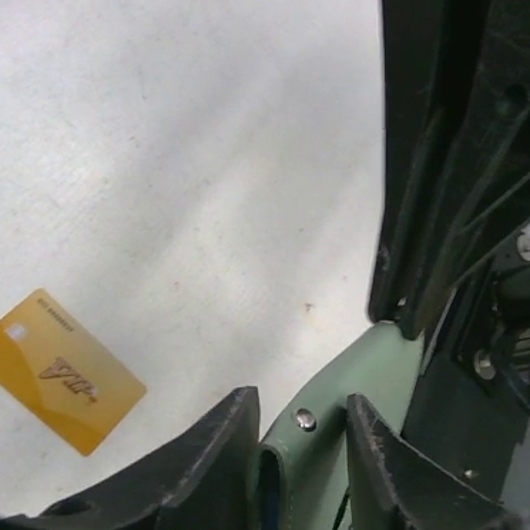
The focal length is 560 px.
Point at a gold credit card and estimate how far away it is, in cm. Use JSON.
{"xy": [39, 354], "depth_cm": 30.7}
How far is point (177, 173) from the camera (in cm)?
37.9
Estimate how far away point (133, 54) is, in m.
0.374
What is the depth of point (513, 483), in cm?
53.8
